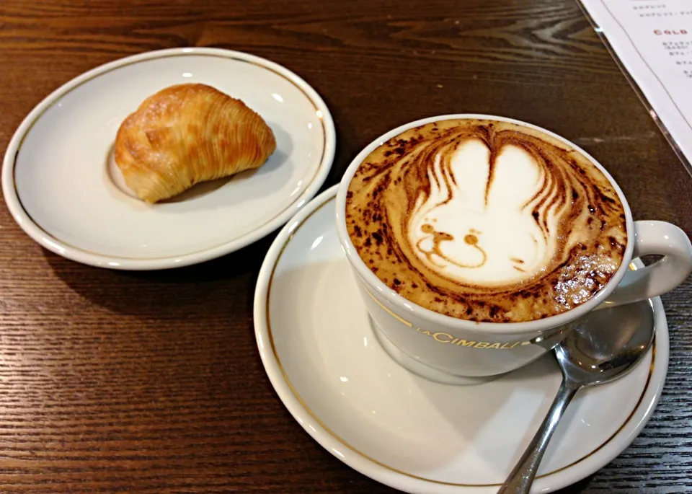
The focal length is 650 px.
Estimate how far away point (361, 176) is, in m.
0.22
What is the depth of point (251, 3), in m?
0.42
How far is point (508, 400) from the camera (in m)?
0.22
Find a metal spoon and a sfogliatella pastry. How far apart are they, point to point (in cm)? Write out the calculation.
Metal spoon: pixel (588, 367), depth ≈ 22.0 cm
Sfogliatella pastry: pixel (189, 141), depth ≈ 29.9 cm
Offset across the image ≈ 17.9 cm
Depth offset = 29.9 - 22.0 = 7.9 cm
Distance = √(offset across the image² + depth offset²) = √(17.9² + 7.9²) = 19.6 cm
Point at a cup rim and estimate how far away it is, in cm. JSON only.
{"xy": [454, 321], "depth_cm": 18.6}
